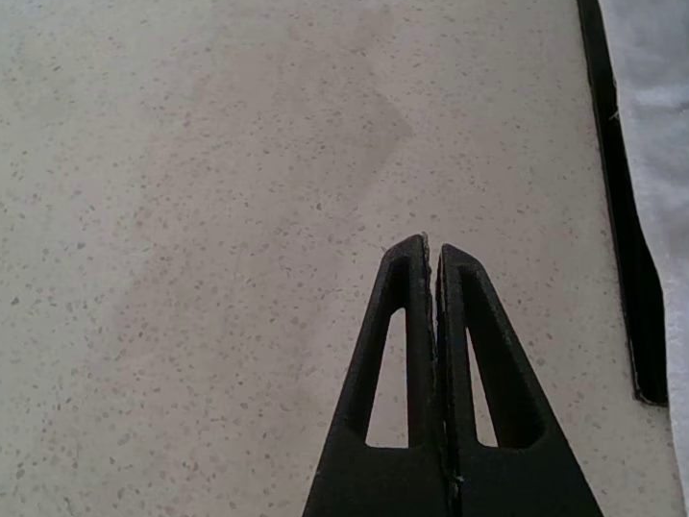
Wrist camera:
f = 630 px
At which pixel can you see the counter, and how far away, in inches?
<36, 221>, 13.1 in

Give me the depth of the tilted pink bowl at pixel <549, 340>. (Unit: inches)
Not in view.

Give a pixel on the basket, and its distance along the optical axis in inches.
No basket visible.

